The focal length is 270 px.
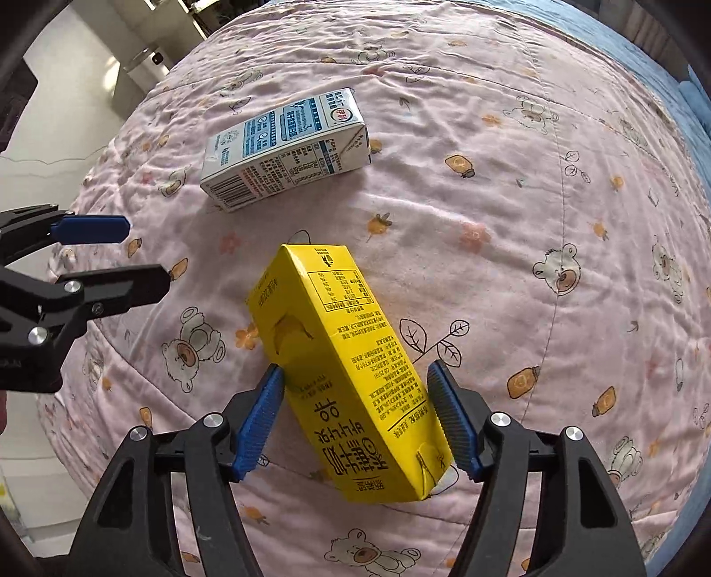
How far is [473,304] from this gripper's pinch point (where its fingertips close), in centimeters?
7.3

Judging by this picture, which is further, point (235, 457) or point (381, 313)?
point (381, 313)

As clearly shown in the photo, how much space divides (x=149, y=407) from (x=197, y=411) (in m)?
0.06

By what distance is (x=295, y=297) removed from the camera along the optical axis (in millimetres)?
109

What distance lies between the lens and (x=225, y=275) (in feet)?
0.55

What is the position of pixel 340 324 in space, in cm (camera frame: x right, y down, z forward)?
(-0.5, 1.0, 10.6)

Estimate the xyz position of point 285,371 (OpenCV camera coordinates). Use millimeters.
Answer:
(-31, 34, 119)

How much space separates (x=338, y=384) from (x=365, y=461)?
34 mm

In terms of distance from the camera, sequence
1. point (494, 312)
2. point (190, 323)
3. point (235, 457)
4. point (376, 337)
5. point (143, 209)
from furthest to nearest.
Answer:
point (143, 209), point (190, 323), point (494, 312), point (376, 337), point (235, 457)

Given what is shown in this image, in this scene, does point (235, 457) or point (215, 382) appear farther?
point (215, 382)

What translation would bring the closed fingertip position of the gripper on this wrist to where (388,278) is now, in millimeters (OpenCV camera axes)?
(18, -48, 21)

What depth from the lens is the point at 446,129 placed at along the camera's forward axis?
0.556 feet

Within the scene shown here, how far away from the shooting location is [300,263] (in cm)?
11.1

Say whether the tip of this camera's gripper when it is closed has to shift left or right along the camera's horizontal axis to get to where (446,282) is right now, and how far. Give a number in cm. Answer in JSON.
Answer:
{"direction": "right", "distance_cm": 5.0}

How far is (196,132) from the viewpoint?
21.6cm

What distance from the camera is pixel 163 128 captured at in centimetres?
24.1

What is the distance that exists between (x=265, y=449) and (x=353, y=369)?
0.09 meters

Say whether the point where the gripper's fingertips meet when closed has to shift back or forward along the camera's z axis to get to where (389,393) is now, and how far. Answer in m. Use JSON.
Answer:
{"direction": "back", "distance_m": 0.029}

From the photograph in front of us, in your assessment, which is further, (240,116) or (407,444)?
(240,116)

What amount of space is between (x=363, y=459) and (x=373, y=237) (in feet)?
0.39

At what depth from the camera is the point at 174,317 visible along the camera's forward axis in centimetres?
16.8

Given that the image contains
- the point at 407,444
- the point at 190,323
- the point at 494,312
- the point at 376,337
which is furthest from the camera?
the point at 190,323

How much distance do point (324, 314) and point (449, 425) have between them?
6.4 centimetres

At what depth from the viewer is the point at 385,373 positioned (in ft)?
0.35

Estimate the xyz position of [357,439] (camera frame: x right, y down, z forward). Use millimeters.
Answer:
(1, 54, 95)

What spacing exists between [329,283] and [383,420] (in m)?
0.06

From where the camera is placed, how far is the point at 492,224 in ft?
0.49
